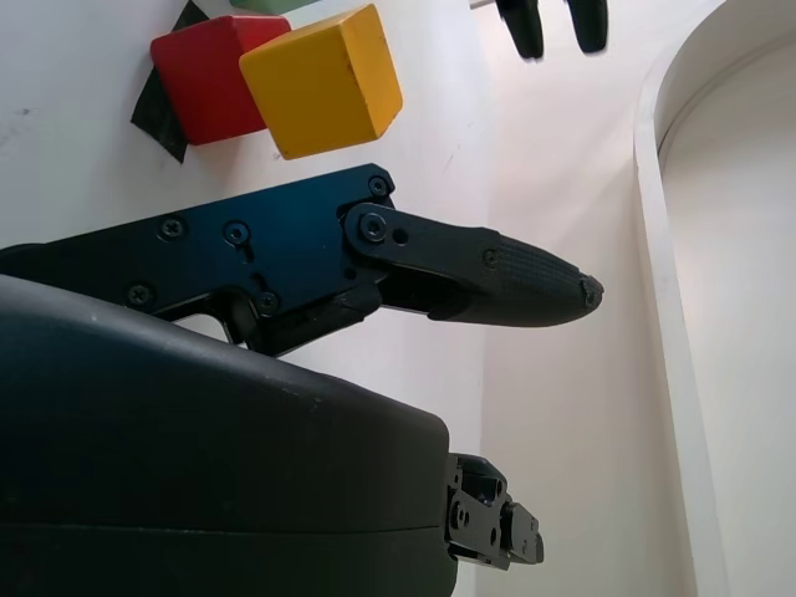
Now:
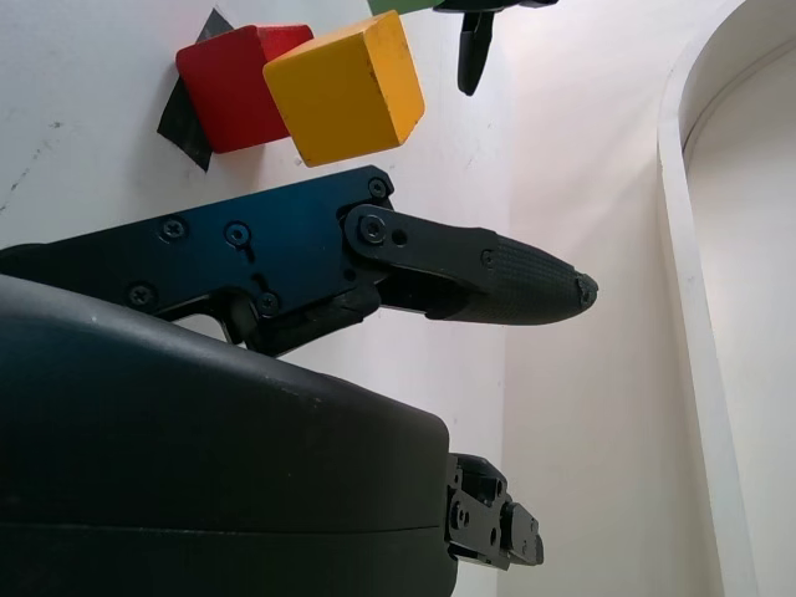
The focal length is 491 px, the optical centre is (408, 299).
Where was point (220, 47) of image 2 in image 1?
[196, 37]
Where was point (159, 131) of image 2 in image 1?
[133, 121]
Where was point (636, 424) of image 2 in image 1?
[613, 421]
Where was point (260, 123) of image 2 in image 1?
[236, 115]
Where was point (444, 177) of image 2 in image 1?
[424, 175]
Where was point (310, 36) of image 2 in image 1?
[287, 28]
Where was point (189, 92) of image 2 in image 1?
[164, 83]
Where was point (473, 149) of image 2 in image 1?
[453, 148]
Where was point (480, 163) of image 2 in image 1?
[460, 162]
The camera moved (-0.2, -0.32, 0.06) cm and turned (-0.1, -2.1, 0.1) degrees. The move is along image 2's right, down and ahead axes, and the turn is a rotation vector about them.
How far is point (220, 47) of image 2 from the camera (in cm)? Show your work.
Same point in image 1: (196, 37)
Lens distortion: small
Without the rotation = (196, 37) rotated by (0.1, 2.1, -0.1) degrees = (216, 40)
Shift in y = 40 - 47 = -7 px, too small to triangulate
Depth by eye ≈ 20.7 cm
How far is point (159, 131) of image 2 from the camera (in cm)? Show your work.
Same point in image 1: (133, 121)
Lens distortion: small
Without the rotation = (133, 121) rotated by (0.1, 2.1, -0.1) degrees = (156, 124)
Shift in y = 124 - 131 = -7 px, too small to triangulate
Depth by eye ≈ 21.1 cm
